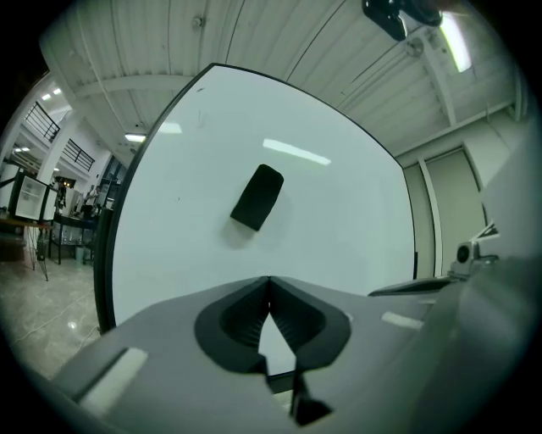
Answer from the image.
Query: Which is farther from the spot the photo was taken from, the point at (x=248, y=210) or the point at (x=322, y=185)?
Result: the point at (x=322, y=185)
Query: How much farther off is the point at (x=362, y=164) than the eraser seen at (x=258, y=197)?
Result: 14.5 cm
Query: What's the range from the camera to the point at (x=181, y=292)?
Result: 14.6 cm
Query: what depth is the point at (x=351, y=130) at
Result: 34.7 cm
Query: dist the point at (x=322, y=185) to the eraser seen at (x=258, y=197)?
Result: 15.0 cm
